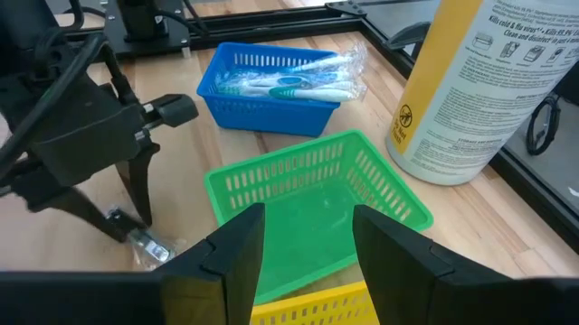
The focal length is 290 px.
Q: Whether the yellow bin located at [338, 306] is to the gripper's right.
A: yes
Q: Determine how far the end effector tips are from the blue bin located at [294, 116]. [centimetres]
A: It's 22.5 cm.
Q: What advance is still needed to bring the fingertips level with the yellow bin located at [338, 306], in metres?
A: Around 0.051 m forward.
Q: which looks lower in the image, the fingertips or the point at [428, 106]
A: In the image, the fingertips appear lower than the point at [428, 106].
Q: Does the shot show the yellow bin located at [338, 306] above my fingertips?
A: No.
